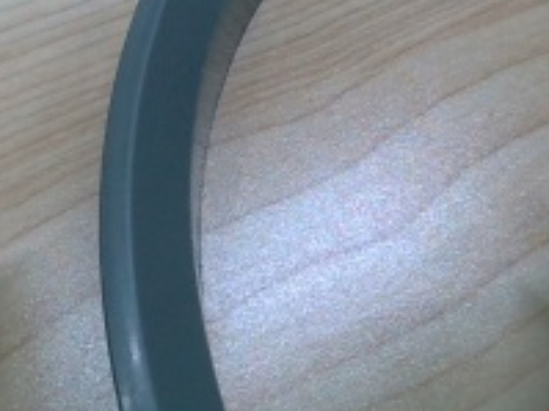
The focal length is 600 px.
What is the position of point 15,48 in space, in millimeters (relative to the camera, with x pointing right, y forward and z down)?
(-51, 116, -31)

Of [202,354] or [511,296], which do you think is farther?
[511,296]

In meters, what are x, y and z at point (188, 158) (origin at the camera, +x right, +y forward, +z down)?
(-0.013, 0.089, -0.007)

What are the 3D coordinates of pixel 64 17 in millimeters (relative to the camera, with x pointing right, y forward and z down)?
(-42, 120, -38)

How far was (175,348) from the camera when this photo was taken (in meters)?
0.074

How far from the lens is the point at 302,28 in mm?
123

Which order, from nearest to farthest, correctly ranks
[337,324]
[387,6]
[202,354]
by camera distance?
[202,354] < [337,324] < [387,6]

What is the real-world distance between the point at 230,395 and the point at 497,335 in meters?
0.044

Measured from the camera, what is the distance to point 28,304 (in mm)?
94

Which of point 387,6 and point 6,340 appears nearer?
point 6,340

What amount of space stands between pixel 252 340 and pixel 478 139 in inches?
2.25

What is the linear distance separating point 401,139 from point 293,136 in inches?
0.79

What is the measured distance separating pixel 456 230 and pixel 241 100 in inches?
1.80

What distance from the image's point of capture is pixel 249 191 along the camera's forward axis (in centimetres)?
10.6

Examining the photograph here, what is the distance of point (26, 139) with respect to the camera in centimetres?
10.8

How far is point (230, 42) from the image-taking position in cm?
11.2

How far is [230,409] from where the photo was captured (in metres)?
0.090

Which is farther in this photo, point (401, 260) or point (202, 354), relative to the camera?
point (401, 260)

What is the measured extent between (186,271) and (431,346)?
4.3cm

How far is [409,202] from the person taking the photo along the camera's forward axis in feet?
0.354

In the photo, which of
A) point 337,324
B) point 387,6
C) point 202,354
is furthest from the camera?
point 387,6

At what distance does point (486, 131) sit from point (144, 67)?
0.065 metres

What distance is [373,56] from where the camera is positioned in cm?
12.1
